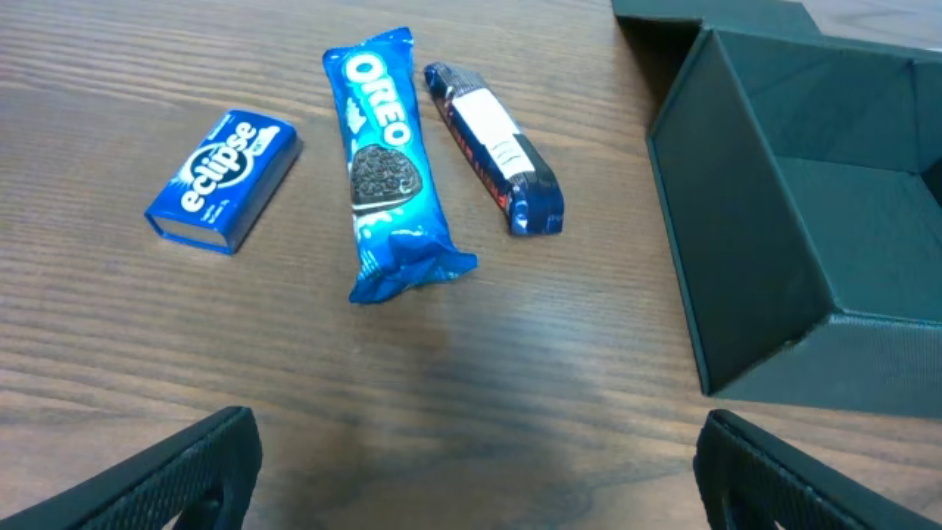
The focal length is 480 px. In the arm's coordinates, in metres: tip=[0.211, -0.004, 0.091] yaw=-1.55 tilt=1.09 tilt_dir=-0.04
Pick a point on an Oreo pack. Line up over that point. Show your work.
Oreo pack: at (409, 256)
Spot straight below the gripper: (437, 516)
Offset right in the image: about -0.019 m
Offset up in the image: about 0.093 m
Image right, in the arm's axes = (cos(yaw), sin(yaw)) = (cos(-1.55), sin(-1.55)) = (0.021, -1.000)
Image up, in the arm's axes = (-sin(yaw), cos(yaw)) = (1.000, 0.021)
Move = offset right * image right + offset up * image up = -0.019 * (0.021, -1.000) + 0.093 * (1.000, 0.021) = (0.093, 0.021) m
Target = tip + move = (0.211, -0.004) + (0.093, 0.021) = (0.304, 0.017) m
Distance to move = sqrt(0.093^2 + 0.021^2) = 0.095 m
Lined up before moving (within 0.02 m)? 0.095 >= 0.02, so no
